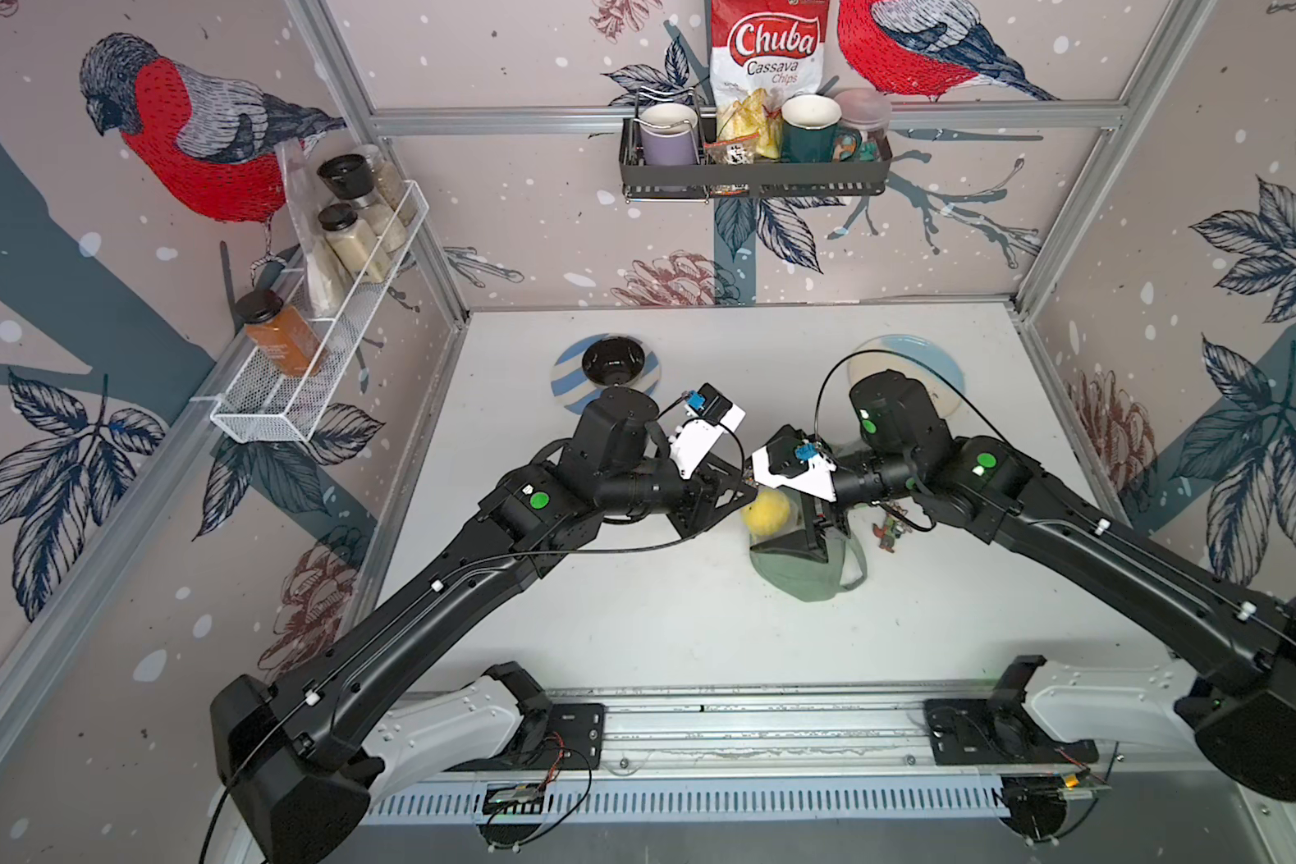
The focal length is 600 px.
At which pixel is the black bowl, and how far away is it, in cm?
(606, 354), 107.6 cm
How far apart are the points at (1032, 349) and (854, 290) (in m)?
0.373
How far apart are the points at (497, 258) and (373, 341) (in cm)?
29.7
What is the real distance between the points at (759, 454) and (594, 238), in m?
0.714
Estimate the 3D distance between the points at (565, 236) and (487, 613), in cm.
81.1
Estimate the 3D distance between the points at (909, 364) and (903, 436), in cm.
61.4
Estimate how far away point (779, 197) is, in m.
1.117
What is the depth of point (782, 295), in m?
1.269
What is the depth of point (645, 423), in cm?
53.3
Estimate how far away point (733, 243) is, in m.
1.193
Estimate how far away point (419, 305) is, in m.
1.143
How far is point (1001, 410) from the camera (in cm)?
107.2
